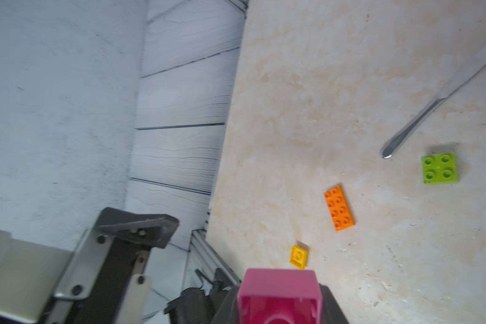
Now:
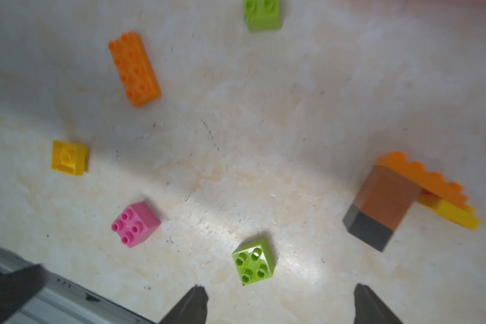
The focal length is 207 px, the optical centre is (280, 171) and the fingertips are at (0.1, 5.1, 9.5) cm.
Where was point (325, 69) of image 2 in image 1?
out of view
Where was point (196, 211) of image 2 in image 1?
[384, 317]
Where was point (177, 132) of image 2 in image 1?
[367, 251]
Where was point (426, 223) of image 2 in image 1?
out of view
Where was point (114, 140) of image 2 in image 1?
[323, 249]
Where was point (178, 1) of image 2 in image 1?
[367, 164]
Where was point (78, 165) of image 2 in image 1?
[303, 262]
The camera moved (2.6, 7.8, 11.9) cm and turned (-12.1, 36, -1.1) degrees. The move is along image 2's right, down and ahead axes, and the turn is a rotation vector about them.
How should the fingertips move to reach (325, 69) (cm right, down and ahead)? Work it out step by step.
In image 1: out of view, so can't triangulate
Depth ≈ 19.1 cm
Right of the camera ≈ 4.1 cm
Down from the camera ≈ -8.8 cm
From the fingertips = (right, down, depth) - fingertips = (4.1, -8.8, 19.1) - (0.1, 5.1, 9.5) = (4.0, -13.9, 9.6) cm
If I closed now, would that point be between the fingertips? no
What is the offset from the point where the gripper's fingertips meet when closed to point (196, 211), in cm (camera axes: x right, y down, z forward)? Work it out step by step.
In image 1: (384, 317)
Lens distortion: small
Corrected for the turn = (384, 317) rotated by (12.1, -36, 1.1) degrees = (240, 250)
Disparity in x = 240 - 196 = 44 px
Pixels from centre = 240 - 280 = -40 px
Depth = (focal length * move right - pixels from centre * move ahead) / disparity = (207 * 2.6 - (-40) * 11.9) / 44 = (538.2 - (-476)) / 44 = 1014.2 / 44 = 23.1 cm
Right of the camera ≈ -9.3 cm
Down from the camera ≈ 4.1 cm
From the fingertips = (right, down, depth) - fingertips = (-9.3, 4.1, 23.1) - (0.1, 5.1, 9.5) = (-9.4, -1.0, 13.6) cm
If I closed now, would that point be between the fingertips? no
